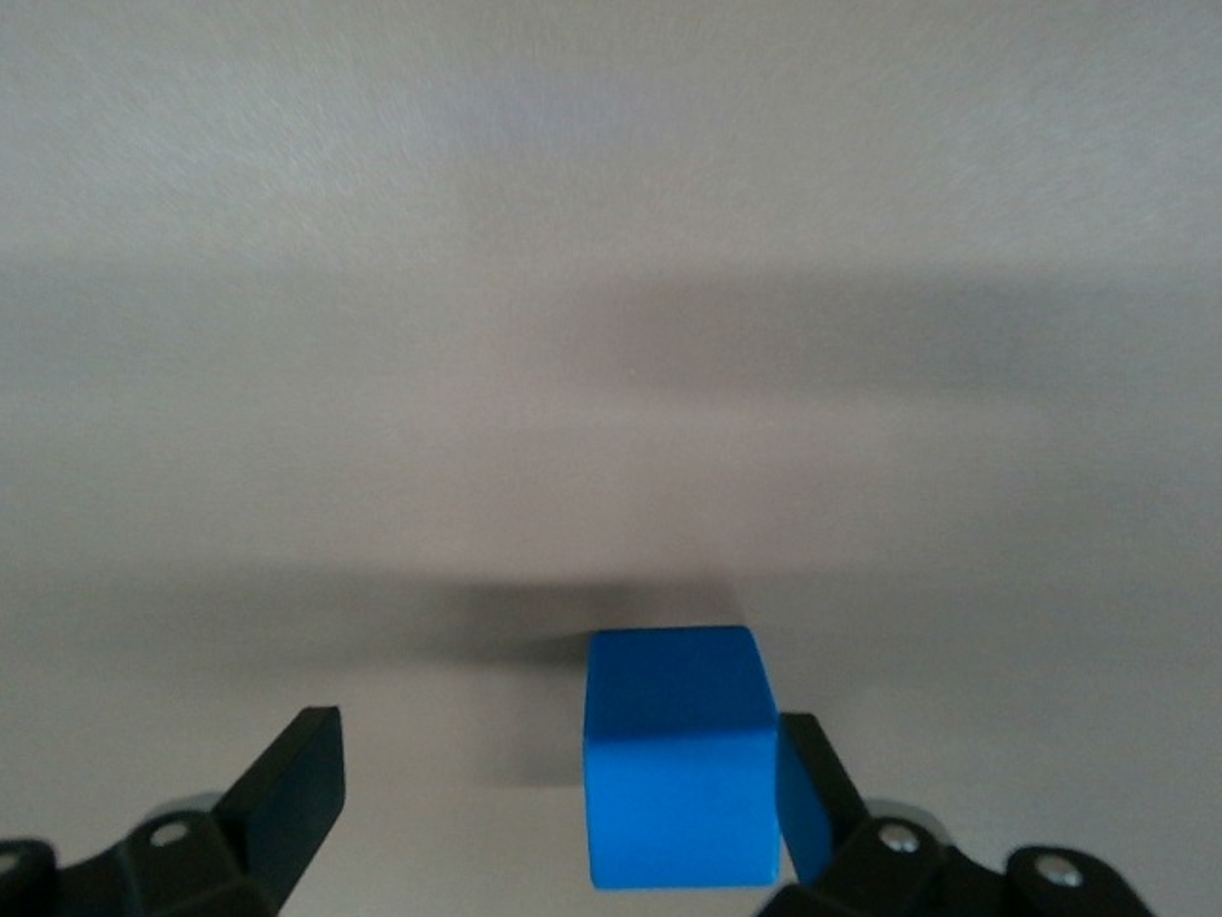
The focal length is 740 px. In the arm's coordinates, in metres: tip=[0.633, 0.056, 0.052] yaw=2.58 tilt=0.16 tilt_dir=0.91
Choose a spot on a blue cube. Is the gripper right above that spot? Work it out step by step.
Blue cube: pixel (678, 757)
Going straight down, the gripper lands at: (579, 612)
Error right in the image ≈ 0.025 m
Error up in the image ≈ -0.014 m
Image right, in the arm's axes = (cos(yaw), sin(yaw)) = (cos(2.58), sin(2.58)) = (-0.846, 0.533)
Image up, in the arm's axes = (-sin(yaw), cos(yaw)) = (-0.533, -0.846)
Move = error right × image right + error up × image up = 0.025 × (-0.846, 0.533) + (-0.014) × (-0.533, -0.846) = (-0.014, 0.025) m
Goal = tip + move = (0.633, 0.056) + (-0.014, 0.025) = (0.619, 0.081) m
Distance to move = √((-0.014)² + 0.025²) = 0.029 m
Lined up (within 0.02 m)? 0.029 ≥ 0.02, so no
